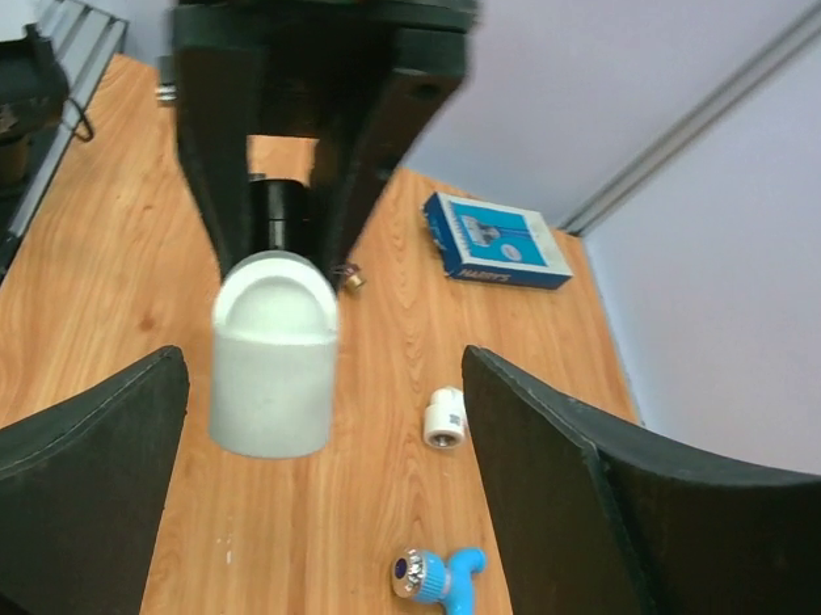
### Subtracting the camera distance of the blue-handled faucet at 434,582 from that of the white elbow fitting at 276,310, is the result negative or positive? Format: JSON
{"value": "negative"}

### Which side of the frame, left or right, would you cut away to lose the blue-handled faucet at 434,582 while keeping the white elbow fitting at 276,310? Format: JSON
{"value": "right"}

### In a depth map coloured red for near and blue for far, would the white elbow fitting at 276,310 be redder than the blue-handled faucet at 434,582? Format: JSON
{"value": "yes"}

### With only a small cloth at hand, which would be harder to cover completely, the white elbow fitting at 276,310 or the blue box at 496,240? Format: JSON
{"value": "the blue box"}

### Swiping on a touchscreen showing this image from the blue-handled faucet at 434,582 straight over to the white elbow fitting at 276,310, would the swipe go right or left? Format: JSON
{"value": "left"}

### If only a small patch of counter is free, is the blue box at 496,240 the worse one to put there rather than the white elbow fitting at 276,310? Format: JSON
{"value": "yes"}

